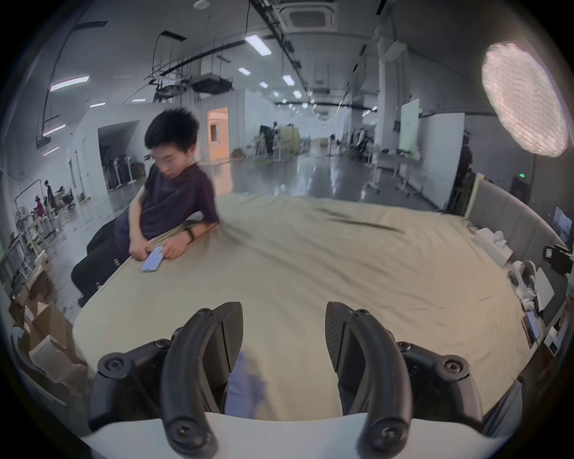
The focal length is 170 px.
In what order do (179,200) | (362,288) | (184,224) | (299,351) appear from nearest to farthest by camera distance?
(299,351) → (362,288) → (179,200) → (184,224)

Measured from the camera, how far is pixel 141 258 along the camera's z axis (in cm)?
46.7

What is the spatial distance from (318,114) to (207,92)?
4.669 metres

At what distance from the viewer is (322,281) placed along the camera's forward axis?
447 millimetres

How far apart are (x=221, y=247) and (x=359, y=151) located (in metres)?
6.892

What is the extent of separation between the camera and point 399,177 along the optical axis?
4052mm

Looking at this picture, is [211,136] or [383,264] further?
[211,136]

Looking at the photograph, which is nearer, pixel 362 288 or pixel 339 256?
pixel 362 288

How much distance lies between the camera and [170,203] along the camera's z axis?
56.1 centimetres

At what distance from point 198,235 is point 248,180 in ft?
8.943

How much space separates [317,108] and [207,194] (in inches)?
274.34

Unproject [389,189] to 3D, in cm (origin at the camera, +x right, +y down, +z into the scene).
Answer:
(213.2, -85.2, 307.9)

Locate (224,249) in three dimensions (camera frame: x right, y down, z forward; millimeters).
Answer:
(-213, 66, 553)

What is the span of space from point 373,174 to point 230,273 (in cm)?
385.2

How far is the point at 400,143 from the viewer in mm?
3351

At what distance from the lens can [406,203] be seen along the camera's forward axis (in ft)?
8.045

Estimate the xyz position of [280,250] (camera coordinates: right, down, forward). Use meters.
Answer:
(-0.023, 0.067, 0.559)

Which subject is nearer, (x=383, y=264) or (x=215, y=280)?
(x=215, y=280)

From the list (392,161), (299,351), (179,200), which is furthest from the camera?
(392,161)

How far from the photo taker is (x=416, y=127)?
2.524 m

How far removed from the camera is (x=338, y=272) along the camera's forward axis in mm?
480

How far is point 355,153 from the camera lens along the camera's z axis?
589.9 cm

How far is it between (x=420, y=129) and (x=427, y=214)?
11.574ft
